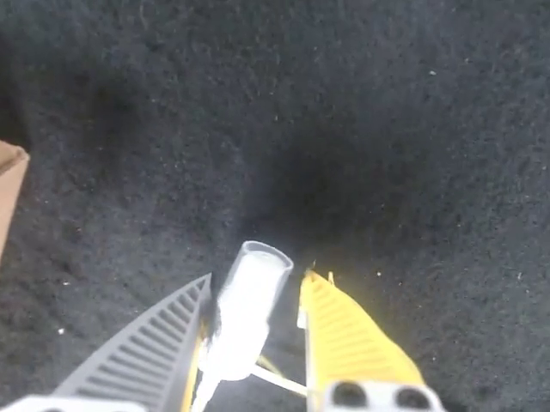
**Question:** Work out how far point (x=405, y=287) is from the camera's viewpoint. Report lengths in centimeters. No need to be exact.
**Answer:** 14

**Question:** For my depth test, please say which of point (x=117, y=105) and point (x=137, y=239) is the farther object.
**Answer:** point (x=137, y=239)

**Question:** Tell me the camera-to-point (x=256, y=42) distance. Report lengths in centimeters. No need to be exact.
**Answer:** 10

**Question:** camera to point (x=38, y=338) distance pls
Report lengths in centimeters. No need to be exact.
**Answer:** 15

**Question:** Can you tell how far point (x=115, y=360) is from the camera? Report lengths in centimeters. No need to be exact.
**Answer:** 8

